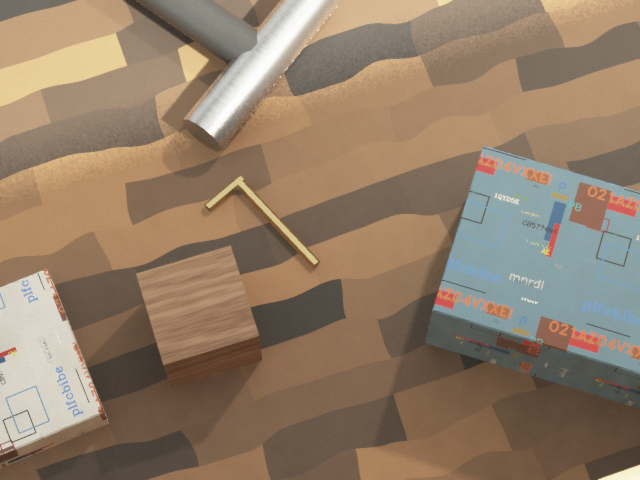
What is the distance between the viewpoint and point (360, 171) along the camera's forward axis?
0.955 m

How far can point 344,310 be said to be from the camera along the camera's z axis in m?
0.931

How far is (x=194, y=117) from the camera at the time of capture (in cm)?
93.8

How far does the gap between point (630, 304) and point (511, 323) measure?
0.060 metres

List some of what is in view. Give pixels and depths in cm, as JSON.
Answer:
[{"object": "block", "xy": [200, 316], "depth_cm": 87.7}]

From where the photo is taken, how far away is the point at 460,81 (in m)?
0.972

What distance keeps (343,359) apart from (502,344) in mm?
90

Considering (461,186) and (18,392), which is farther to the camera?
(461,186)

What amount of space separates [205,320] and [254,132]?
13.3 cm

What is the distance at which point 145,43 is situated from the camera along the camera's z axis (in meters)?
0.978

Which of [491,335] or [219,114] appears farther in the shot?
[219,114]

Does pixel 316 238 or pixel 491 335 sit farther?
pixel 316 238

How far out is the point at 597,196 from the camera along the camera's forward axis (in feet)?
2.899

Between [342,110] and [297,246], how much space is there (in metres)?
0.085

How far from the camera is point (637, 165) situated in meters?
0.957

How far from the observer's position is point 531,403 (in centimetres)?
91.5

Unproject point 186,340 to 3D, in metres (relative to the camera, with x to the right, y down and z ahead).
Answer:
(-0.067, 0.050, 0.873)

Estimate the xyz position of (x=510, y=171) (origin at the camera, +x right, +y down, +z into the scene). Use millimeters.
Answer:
(97, -35, 888)
